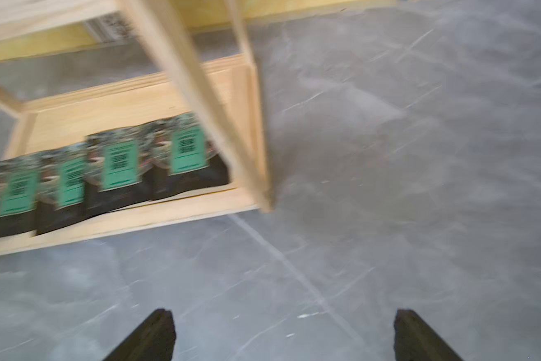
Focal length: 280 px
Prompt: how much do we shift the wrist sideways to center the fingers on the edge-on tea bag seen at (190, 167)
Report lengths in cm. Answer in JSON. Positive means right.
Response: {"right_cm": -9.1}

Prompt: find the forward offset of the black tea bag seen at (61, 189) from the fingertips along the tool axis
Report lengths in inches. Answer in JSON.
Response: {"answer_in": 7.2}

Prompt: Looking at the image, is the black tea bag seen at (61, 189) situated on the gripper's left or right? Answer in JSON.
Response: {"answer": "left"}

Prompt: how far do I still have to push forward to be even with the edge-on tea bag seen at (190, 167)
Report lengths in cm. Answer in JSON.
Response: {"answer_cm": 18.4}

